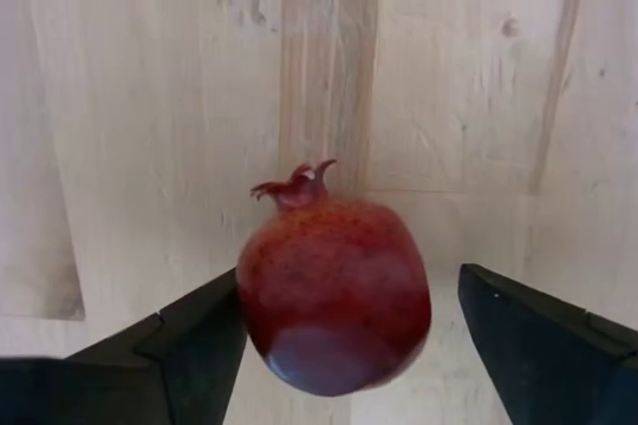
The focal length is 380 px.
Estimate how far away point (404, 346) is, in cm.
8.0
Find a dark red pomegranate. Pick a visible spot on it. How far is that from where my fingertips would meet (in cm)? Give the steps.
Where the fingertips would meet: at (354, 278), depth ≈ 10.9 cm
Dark red pomegranate: at (334, 296), depth ≈ 7.6 cm
Ahead = object depth - fingertip depth = 7.6 - 10.9 = -3.3 cm
Right of the fingertips ≈ -0.7 cm
Down from the fingertips ≈ -0.2 cm
Straight-line distance = √(ahead² + right² + down²) = √((-3.3)² + (-0.7)² + (-0.2)²) = 3.4 cm
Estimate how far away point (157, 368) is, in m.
0.057
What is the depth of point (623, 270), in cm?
10.8
